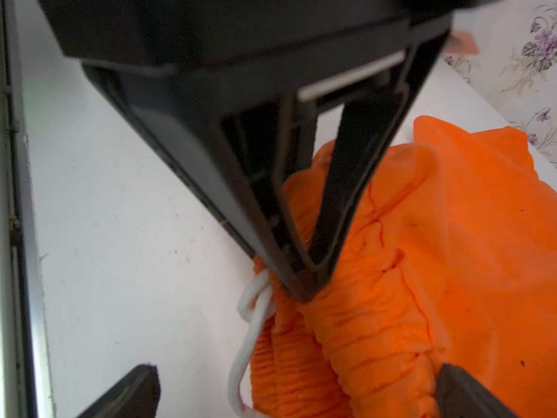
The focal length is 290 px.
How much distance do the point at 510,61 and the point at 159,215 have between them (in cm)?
66.7

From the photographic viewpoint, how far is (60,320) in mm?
168

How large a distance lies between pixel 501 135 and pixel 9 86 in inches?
22.26

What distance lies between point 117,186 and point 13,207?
0.198 ft

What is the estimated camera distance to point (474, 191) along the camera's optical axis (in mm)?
347

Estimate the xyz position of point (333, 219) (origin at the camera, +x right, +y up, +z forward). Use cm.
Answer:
(1.7, -0.3, 8.8)

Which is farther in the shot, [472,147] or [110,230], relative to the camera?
[472,147]

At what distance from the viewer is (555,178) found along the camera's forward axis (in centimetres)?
48.1

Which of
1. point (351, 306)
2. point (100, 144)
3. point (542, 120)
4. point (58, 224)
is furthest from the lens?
point (542, 120)

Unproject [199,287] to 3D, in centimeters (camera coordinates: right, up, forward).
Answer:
(-5.3, -5.0, 20.0)

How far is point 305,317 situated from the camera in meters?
0.107

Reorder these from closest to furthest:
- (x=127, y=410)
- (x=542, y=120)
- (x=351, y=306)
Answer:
(x=127, y=410) → (x=351, y=306) → (x=542, y=120)

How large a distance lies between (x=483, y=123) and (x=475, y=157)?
194 mm

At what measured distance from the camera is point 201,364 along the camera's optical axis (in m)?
0.175

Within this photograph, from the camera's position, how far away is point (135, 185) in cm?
23.0

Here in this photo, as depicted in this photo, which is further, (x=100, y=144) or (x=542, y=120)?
(x=542, y=120)

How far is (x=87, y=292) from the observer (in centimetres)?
18.0

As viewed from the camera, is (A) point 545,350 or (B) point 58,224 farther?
(A) point 545,350

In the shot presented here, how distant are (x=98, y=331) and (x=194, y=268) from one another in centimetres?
6.3

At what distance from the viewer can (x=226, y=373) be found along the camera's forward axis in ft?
0.579

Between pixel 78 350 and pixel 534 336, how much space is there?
1.136 feet

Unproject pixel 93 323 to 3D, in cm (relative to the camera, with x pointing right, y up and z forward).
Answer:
(-10.6, -6.1, 17.2)

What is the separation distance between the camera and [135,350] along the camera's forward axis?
0.170 metres
